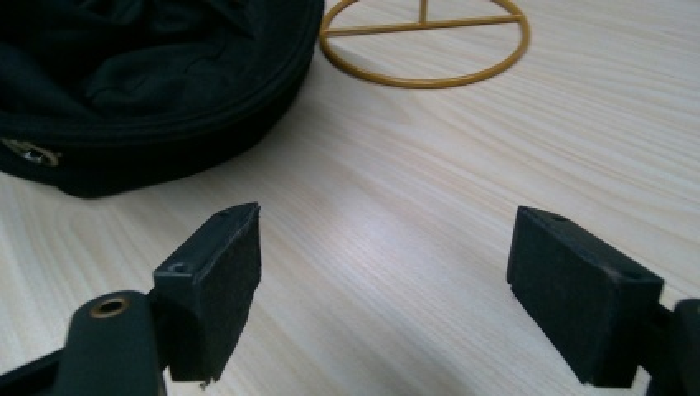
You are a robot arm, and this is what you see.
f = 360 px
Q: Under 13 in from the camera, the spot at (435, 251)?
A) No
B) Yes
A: B) Yes
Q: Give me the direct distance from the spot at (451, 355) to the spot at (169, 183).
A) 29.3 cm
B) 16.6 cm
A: B) 16.6 cm
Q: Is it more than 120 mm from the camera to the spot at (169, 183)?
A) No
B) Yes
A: B) Yes
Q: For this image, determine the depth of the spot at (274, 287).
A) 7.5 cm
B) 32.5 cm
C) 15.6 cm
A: C) 15.6 cm
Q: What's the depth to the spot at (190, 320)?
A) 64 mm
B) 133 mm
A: A) 64 mm
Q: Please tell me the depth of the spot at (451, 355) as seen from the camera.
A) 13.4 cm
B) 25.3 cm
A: A) 13.4 cm
